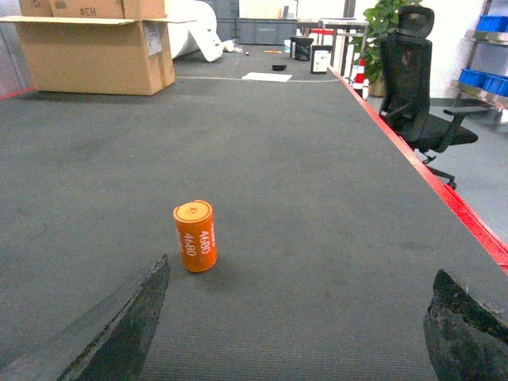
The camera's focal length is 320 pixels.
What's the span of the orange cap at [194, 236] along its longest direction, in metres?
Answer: It's 0.089 metres long.
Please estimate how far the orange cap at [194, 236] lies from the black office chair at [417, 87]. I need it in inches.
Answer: Just about 71.7 inches.
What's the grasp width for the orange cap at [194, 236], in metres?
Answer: It measures about 0.043 metres.
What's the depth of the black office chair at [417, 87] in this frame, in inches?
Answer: 69.6 inches, roughly.
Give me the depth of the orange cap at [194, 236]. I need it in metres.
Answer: Somewhere near 0.368 metres.
